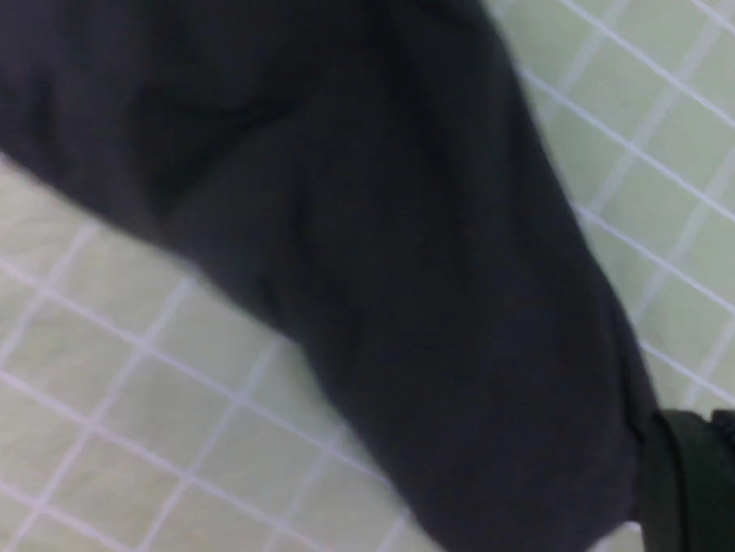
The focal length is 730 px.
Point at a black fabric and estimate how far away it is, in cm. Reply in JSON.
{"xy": [275, 115], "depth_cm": 30.7}
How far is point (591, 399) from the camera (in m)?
0.33
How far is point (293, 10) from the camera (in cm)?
29.4
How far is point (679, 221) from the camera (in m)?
0.36
